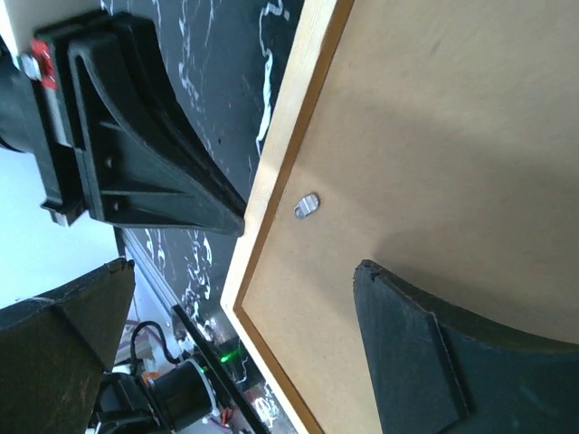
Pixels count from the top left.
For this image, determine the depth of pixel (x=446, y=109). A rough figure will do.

About 12 cm.

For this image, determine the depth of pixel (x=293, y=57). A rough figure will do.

About 15 cm.

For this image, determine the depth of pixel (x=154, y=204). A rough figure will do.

About 22 cm.

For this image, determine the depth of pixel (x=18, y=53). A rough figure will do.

About 15 cm.

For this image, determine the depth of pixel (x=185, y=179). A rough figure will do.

About 20 cm.

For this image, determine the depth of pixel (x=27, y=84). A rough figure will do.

About 16 cm.

